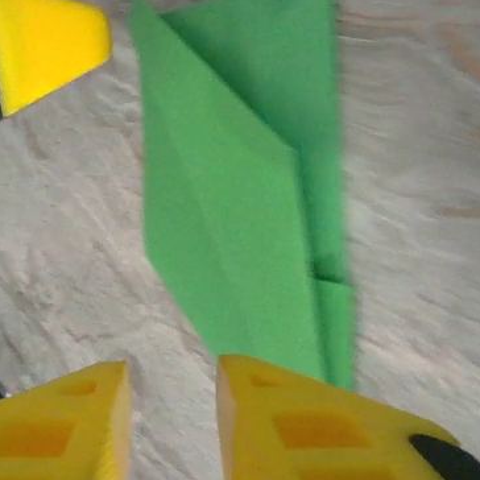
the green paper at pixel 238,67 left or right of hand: right
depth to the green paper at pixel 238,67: 19cm
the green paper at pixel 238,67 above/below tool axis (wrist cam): up: 3cm
